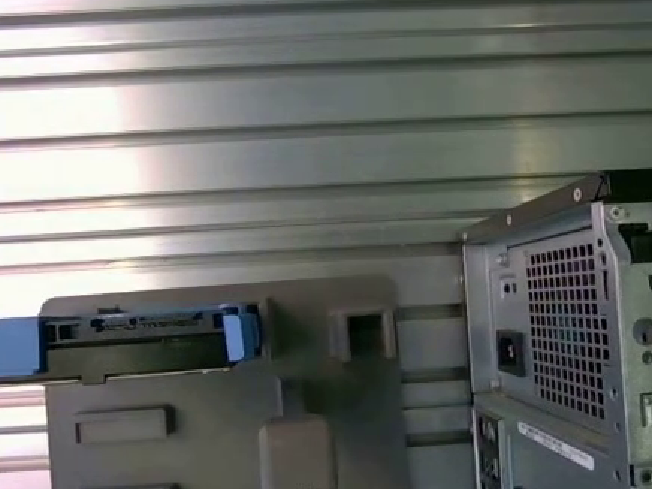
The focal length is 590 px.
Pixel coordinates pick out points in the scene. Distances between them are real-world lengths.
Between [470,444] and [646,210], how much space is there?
0.679ft

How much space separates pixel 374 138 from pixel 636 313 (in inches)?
8.42

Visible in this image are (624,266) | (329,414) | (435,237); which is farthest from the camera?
(435,237)

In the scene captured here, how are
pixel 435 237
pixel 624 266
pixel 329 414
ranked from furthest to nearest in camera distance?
pixel 435 237
pixel 329 414
pixel 624 266

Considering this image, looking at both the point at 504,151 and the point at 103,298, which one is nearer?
the point at 103,298

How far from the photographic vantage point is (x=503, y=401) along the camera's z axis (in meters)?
0.332

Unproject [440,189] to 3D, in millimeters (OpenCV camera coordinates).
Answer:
(72, -35, 384)

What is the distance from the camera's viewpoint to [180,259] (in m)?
0.367

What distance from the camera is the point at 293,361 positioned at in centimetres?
36.0

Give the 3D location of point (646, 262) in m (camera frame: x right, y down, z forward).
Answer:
(0.111, 0.007, 0.211)

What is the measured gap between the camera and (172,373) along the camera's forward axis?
8.22 inches

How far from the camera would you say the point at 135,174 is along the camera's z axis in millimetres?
370

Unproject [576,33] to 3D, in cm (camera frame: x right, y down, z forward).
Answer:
(16.3, -13.7, 40.3)

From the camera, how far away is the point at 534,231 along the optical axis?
0.293 meters

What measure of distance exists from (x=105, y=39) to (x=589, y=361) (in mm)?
334

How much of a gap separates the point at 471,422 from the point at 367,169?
0.173 m

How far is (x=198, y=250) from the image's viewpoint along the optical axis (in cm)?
36.9

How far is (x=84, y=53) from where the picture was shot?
37.6 centimetres

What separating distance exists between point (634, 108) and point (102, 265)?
35.7cm

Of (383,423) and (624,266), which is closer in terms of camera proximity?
(624,266)

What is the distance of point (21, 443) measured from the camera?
0.347 m

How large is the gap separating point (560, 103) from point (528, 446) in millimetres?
227

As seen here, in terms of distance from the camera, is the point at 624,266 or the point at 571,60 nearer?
the point at 624,266
